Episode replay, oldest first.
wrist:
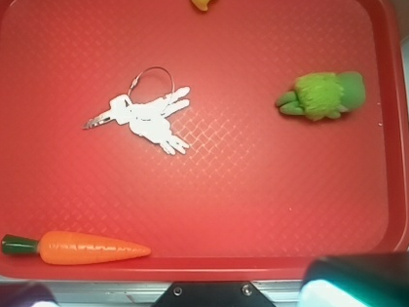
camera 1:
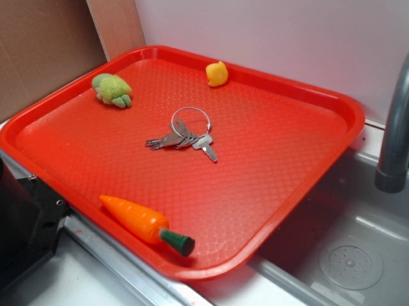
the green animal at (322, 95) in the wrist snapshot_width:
4.2 centimeters
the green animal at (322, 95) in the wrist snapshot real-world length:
7.5 centimeters
